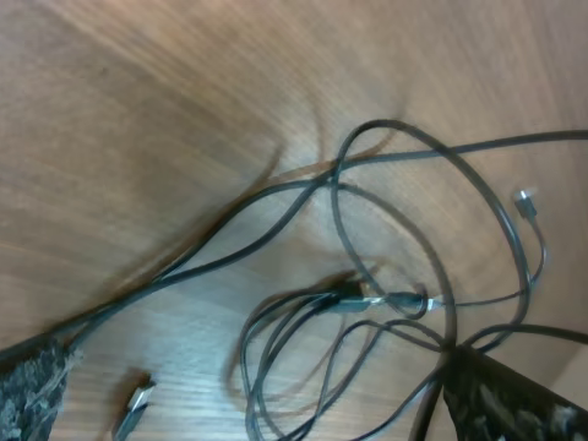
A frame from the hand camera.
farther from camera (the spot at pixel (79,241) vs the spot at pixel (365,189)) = the spot at pixel (365,189)
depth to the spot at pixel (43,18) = 11.6 centimeters
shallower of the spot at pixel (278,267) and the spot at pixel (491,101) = the spot at pixel (278,267)
